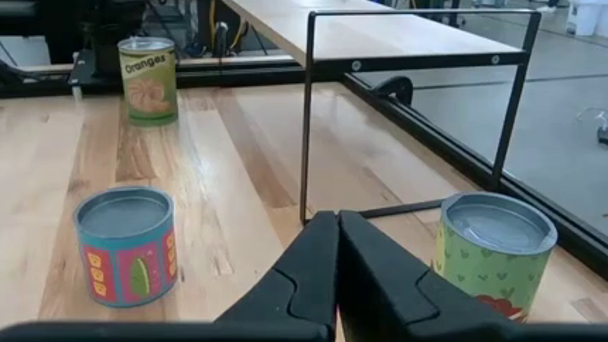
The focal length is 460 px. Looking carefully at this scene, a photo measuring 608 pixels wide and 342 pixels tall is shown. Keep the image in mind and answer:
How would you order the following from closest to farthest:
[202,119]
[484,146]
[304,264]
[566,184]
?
[304,264] → [202,119] → [566,184] → [484,146]

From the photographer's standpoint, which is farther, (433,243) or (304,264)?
(433,243)

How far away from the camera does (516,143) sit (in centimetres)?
271.5

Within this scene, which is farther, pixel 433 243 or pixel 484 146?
pixel 484 146

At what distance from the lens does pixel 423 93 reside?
352.3 cm

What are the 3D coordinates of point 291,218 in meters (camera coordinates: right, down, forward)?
(-0.011, 0.042, 0.412)

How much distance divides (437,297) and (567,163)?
2818mm

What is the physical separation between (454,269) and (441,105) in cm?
321.0

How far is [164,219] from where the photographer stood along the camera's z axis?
30.3cm

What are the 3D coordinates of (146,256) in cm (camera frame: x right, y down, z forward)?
(-10.4, 5.6, 30.0)

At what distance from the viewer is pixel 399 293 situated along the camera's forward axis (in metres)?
0.067

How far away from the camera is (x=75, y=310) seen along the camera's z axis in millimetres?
303

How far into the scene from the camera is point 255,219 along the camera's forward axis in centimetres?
40.9

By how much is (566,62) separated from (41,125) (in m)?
4.819

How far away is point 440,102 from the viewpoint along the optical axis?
11.055 ft

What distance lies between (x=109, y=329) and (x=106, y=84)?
700 mm

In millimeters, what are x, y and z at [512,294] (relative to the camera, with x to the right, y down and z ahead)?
(119, 71, 266)

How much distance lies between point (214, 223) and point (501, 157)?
0.277 metres

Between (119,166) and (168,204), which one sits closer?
(168,204)

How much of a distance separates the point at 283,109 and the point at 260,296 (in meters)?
0.600

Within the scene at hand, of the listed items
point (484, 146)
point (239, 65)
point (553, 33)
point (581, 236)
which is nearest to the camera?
point (581, 236)

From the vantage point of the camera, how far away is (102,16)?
63.1cm

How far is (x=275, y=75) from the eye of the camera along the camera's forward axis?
0.752 m
